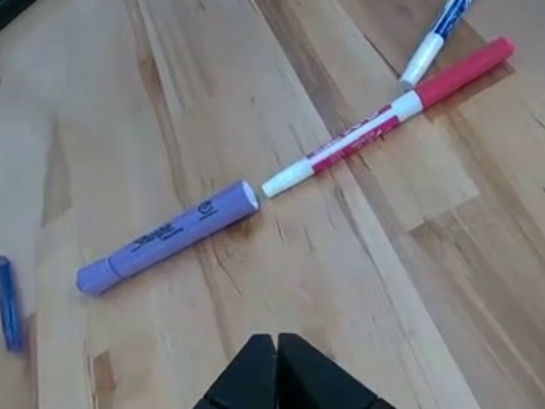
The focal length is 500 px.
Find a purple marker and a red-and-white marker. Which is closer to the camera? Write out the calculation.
Purple marker: pixel (233, 204), depth ≈ 26.8 cm
Red-and-white marker: pixel (433, 90), depth ≈ 24.3 cm
Compare the depths: 24.3 < 26.8
Answer: red-and-white marker
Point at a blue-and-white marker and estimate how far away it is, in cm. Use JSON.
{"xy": [440, 37], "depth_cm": 25.4}
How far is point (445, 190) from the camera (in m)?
0.226
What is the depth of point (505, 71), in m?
0.236
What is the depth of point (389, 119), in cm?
25.0
